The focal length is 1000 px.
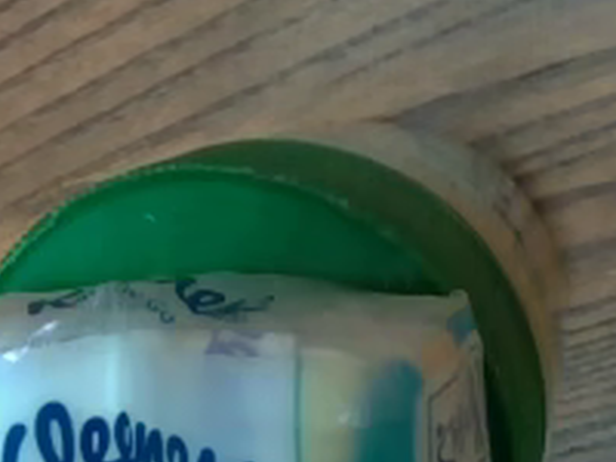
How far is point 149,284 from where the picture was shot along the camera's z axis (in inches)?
4.01

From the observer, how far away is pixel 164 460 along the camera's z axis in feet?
0.271

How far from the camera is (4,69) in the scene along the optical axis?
203 mm

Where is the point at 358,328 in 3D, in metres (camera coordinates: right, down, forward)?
(0.004, 0.008, 0.083)

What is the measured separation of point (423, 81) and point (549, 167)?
0.027 metres

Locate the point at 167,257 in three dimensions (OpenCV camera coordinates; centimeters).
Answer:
(-1.4, 0.3, 10.6)

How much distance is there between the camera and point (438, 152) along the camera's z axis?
152 millimetres

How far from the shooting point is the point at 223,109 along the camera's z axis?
0.626ft

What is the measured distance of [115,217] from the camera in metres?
0.108

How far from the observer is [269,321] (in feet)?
0.278

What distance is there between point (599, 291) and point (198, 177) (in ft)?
0.313

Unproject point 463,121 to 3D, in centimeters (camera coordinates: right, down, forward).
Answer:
(2.8, -1.9, 17.8)

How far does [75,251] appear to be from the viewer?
10.9 cm

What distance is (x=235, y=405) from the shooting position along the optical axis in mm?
80

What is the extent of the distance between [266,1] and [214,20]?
0.035ft
